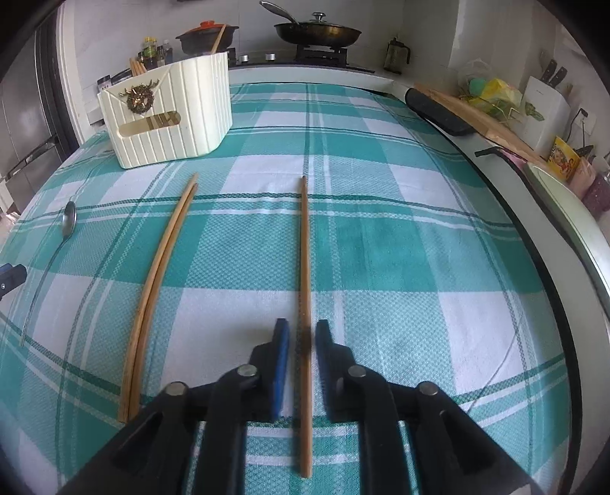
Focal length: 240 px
Find the depth of the black bar at (438, 112).
32.3 centimetres, roughly.
How far is the point at (323, 142) from the black bar at (438, 112)?
Looks like 27.7 centimetres.
Can you tell me whether the point at (234, 206) or the single wooden chopstick at (304, 248) is closer to the camera?
The nearer one is the single wooden chopstick at (304, 248).
